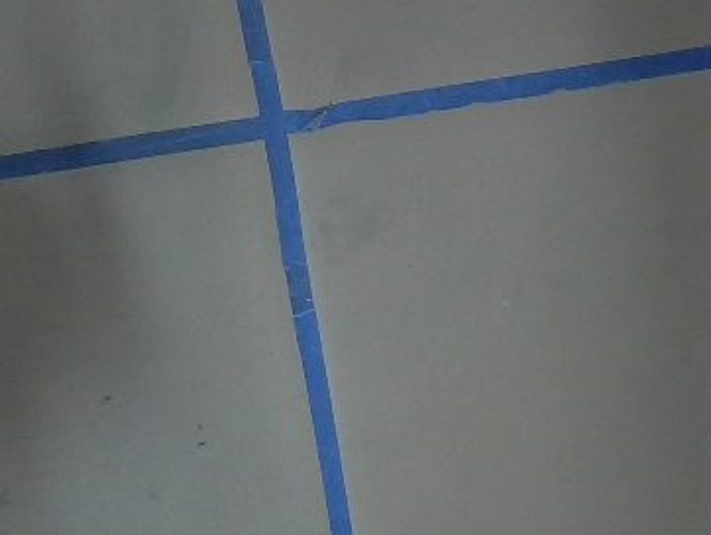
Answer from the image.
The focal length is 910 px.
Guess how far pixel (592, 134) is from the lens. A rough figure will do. Around 395mm
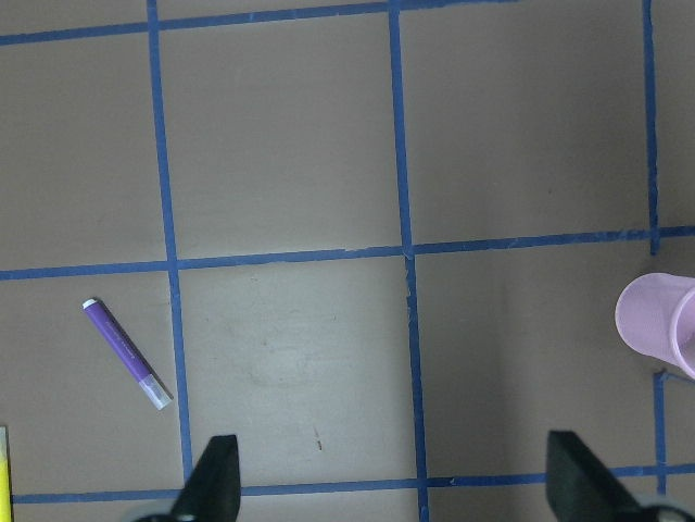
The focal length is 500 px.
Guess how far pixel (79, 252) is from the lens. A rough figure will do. Around 520mm
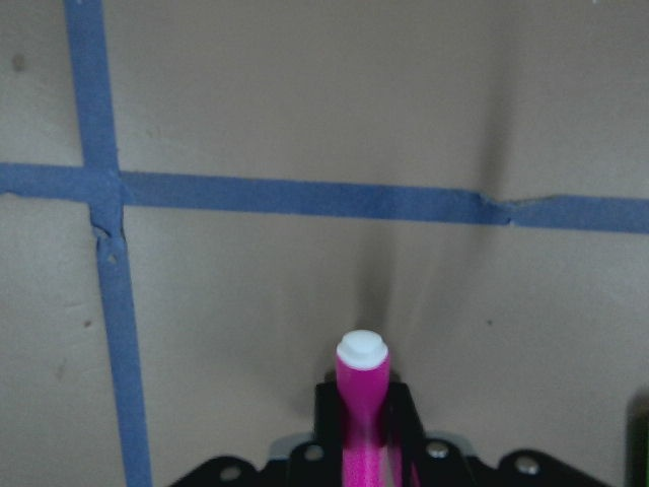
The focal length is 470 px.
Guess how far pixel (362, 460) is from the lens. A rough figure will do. Around 148mm
